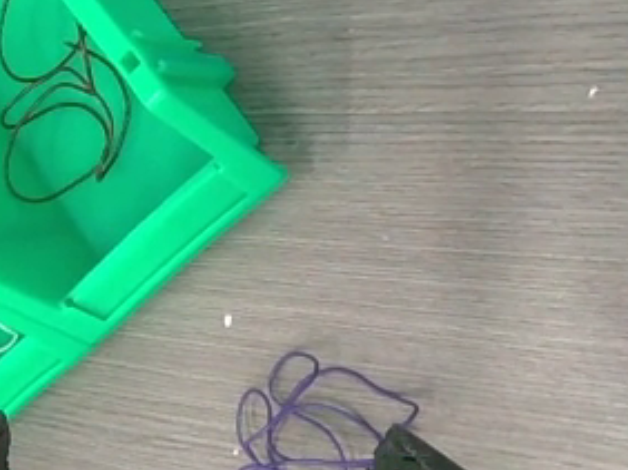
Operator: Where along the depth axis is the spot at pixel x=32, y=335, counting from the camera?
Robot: 36.5 centimetres or so.
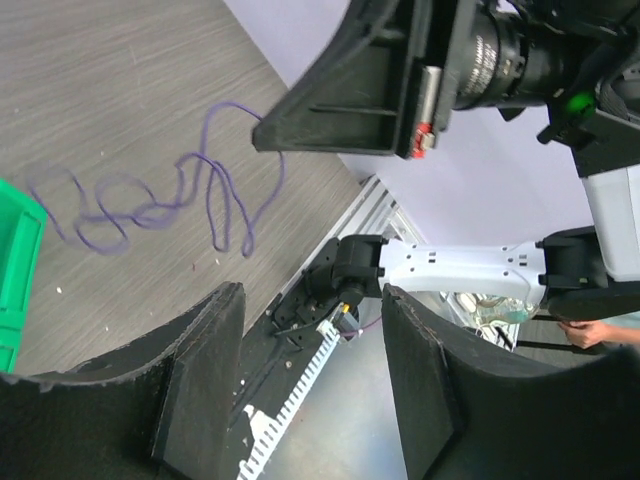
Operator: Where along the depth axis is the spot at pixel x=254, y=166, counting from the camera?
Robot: 62.6 centimetres or so.
